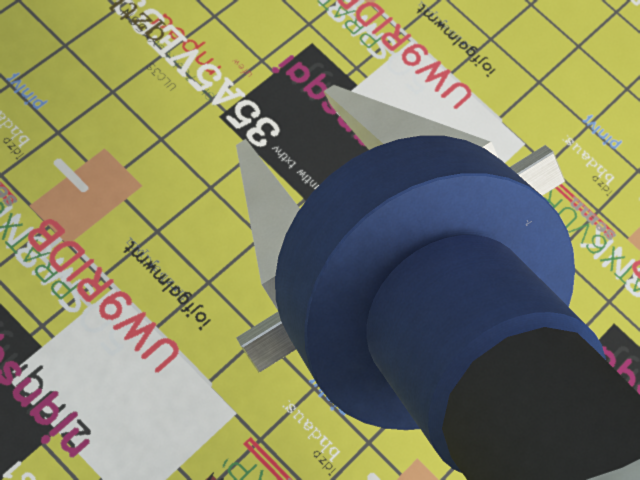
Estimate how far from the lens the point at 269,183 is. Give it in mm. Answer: 418
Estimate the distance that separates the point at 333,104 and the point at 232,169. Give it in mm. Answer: 153
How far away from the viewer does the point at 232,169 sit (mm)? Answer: 604
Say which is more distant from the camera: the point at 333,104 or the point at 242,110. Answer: point at 242,110
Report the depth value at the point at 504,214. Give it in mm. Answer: 337
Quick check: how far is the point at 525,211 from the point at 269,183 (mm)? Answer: 109
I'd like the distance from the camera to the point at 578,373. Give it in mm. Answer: 278
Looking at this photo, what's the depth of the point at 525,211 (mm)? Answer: 339
